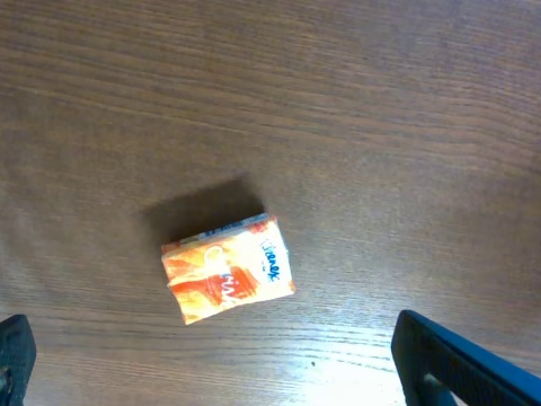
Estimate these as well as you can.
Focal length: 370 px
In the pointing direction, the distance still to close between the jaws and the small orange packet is 5in.
